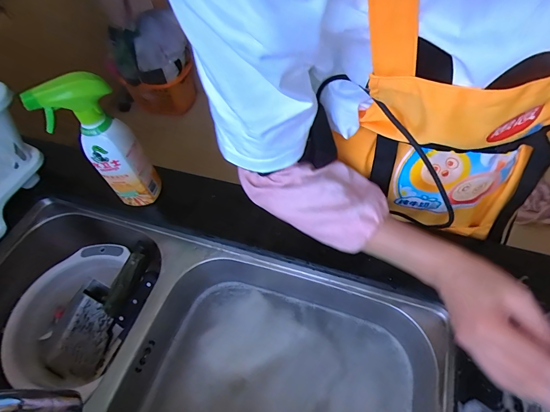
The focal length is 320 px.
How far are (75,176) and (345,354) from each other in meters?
0.621

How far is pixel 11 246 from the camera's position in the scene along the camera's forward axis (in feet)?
1.825

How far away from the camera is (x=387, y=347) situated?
0.513m

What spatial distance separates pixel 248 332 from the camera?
21.68 inches

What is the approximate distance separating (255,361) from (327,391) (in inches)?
4.73

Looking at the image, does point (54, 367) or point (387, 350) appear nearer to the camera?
point (387, 350)

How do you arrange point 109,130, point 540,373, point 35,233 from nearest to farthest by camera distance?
point 540,373
point 109,130
point 35,233

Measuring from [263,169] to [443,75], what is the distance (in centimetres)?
16.4

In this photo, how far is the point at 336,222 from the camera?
1.109 feet

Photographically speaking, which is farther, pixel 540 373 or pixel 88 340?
pixel 88 340

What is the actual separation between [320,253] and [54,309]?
0.513 m

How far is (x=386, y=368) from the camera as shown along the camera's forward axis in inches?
19.63

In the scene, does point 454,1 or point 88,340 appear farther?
point 88,340

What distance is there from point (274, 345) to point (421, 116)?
1.404 ft

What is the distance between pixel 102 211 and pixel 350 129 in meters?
0.466

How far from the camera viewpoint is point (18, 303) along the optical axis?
56.4 centimetres

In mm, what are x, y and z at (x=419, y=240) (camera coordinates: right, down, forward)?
(149, 35, 331)

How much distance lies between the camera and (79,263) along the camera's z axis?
622mm

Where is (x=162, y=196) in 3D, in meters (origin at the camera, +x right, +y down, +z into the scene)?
(-0.198, -0.016, 0.564)

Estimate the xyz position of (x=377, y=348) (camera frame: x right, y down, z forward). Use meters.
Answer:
(0.164, 0.229, 0.516)

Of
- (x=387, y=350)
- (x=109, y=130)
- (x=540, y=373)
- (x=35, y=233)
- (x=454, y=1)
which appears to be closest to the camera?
(x=454, y=1)

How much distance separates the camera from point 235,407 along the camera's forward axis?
1.574ft

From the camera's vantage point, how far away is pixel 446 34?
0.622 ft
